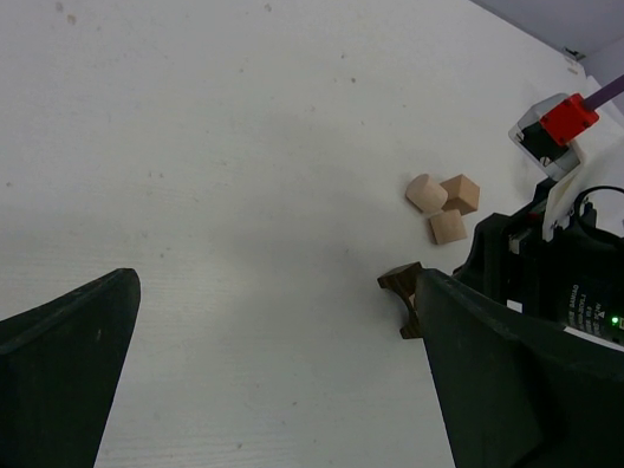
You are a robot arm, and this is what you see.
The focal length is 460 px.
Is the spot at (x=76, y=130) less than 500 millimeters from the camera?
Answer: Yep
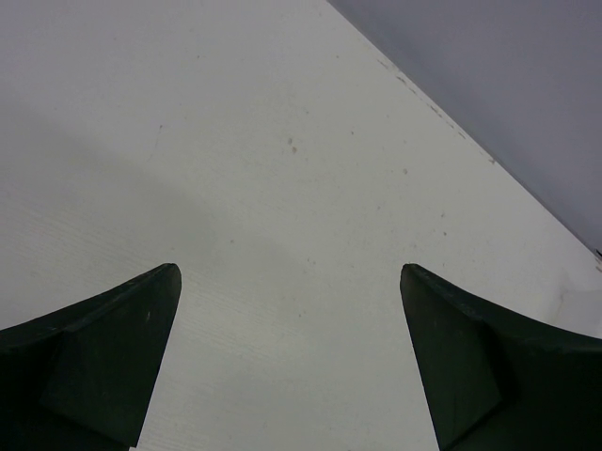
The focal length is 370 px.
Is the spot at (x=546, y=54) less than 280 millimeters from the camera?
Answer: Nope
